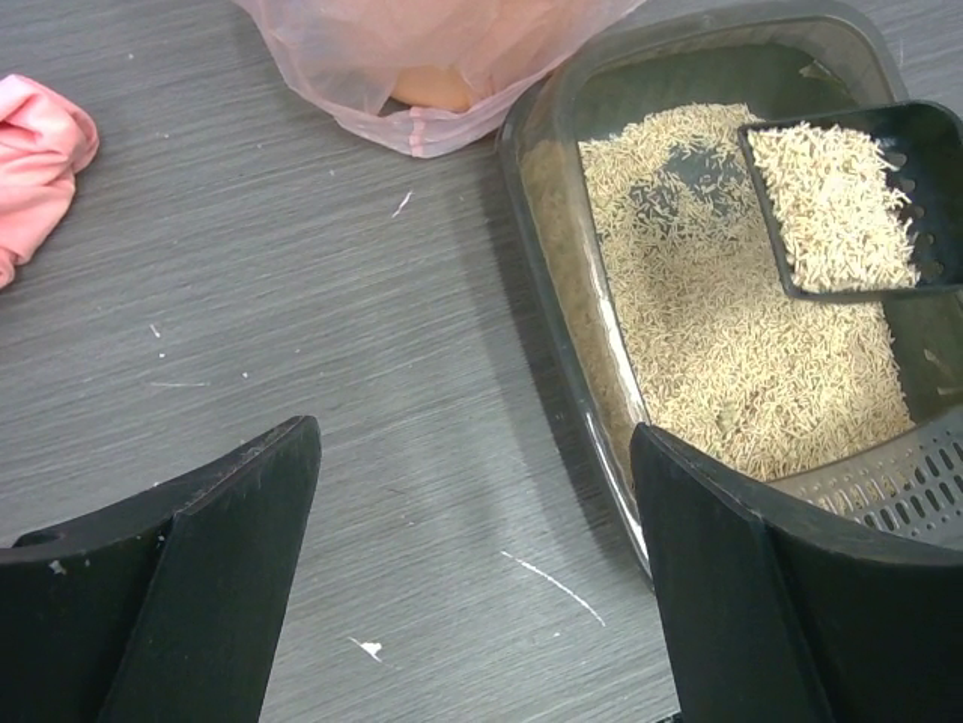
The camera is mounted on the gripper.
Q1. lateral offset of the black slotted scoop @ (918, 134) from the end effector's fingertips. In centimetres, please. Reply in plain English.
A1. The off-center distance of the black slotted scoop from the gripper centerline is 22.7 cm to the right.

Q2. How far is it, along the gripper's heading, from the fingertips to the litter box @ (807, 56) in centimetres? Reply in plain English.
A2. The gripper's remaining advance to be level with the litter box is 32.1 cm.

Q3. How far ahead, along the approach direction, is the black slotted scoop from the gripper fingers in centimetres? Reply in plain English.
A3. The forward distance from the fingertips along the gripper's axis to the black slotted scoop is 20.2 cm.

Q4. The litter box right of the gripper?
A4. Yep.

